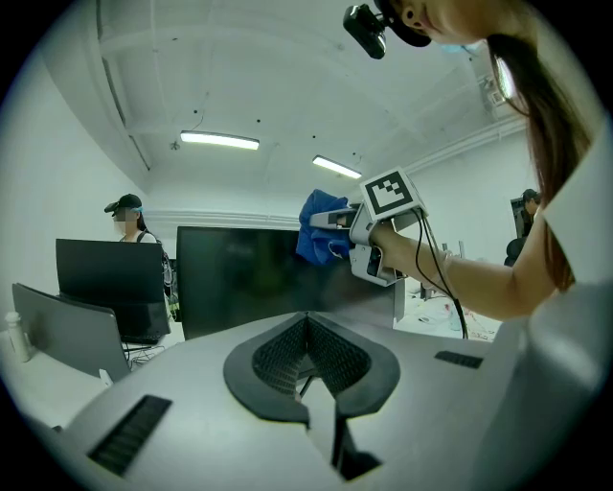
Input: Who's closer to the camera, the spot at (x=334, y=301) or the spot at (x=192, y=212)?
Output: The spot at (x=334, y=301), I think.
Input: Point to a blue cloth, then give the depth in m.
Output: (x=321, y=234), 0.27 m
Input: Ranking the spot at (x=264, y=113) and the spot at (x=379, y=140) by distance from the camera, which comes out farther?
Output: The spot at (x=379, y=140) is further away.
